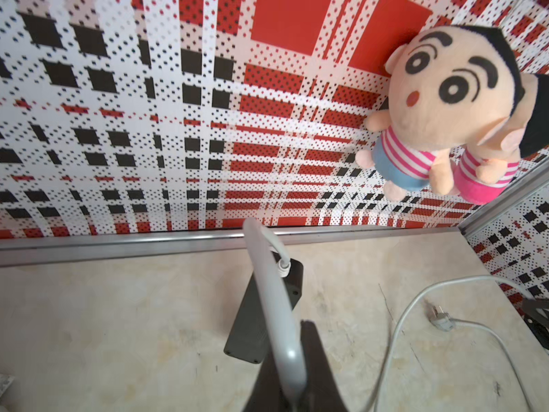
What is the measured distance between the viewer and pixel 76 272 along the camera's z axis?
353 mm

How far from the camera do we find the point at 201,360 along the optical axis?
32.2 cm

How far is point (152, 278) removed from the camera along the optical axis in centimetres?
37.0

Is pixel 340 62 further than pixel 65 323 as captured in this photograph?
No

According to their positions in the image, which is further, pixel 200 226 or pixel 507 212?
pixel 507 212

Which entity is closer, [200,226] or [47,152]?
[47,152]

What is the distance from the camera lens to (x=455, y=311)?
46.5cm

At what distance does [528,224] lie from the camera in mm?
544

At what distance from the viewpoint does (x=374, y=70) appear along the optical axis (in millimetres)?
277

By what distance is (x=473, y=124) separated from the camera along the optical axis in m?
0.20

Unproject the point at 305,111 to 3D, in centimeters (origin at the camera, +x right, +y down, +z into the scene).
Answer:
(4.3, -11.9, 30.8)

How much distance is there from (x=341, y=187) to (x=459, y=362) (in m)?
0.37

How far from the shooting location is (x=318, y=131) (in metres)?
0.34

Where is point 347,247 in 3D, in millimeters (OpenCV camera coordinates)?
(162, 85, 496)

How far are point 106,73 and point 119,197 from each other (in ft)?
0.61

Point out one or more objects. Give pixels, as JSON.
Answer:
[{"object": "white cord", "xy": [269, 285]}, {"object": "strip", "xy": [262, 321]}]

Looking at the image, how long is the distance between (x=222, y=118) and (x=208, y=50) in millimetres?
76

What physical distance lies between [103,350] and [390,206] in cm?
59.0
